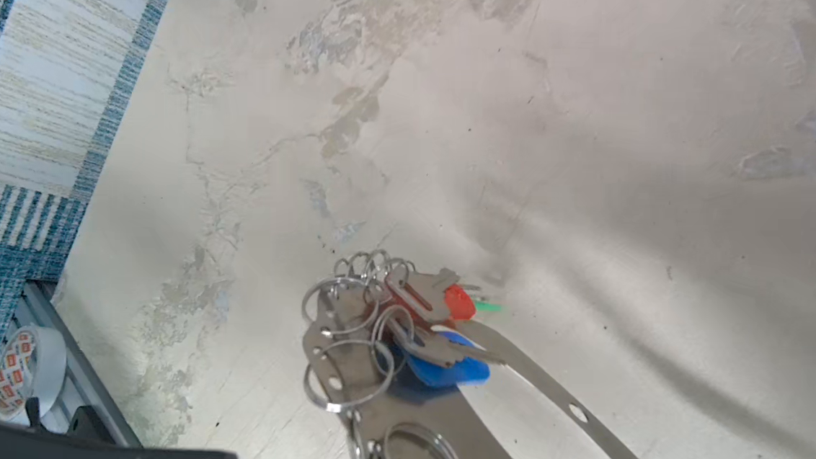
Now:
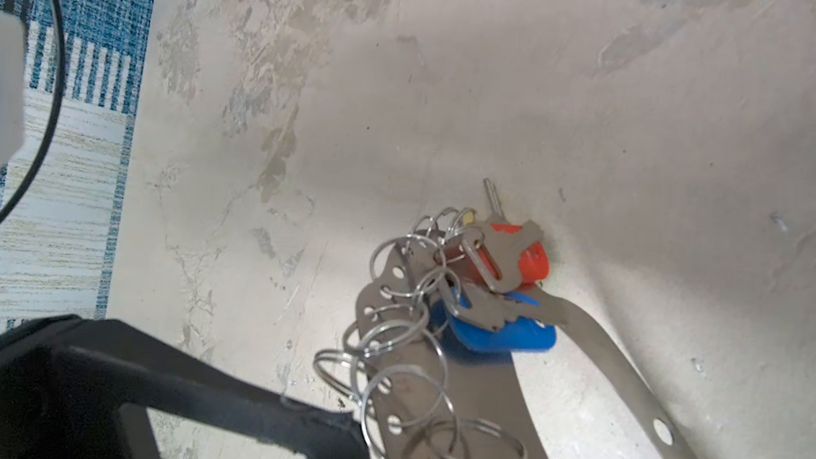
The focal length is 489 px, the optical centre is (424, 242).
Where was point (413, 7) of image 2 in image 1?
[550, 29]
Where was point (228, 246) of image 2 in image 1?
[269, 185]
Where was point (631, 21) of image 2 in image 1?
[782, 141]
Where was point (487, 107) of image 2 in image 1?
[611, 161]
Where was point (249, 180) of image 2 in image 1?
[311, 127]
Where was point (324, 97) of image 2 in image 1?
[423, 78]
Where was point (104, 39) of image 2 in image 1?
out of view
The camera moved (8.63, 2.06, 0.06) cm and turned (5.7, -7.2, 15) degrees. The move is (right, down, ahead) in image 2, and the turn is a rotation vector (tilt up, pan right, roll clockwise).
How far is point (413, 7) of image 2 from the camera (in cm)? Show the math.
Match in image 1: (550, 29)
Lens distortion: small, but non-square pixels can throw off triangulation
Depth by eye: about 28.5 cm
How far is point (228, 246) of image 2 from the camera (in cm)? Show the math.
Match in image 1: (269, 185)
Lens distortion: small
Corrected for the turn = (269, 185) rotated by (-5.7, 7.2, -15) degrees = (331, 267)
Parallax in x = 331 - 228 = 103 px
Pixels from centre = 331 - 424 = -93 px
Depth = (focal length * move right - pixels from centre * move ahead) / parallax = (489 * 8.63 - (-93) * 0.06) / 103 = (4220.07 - (-5.58)) / 103 = 4225.65 / 103 = 41.0 cm
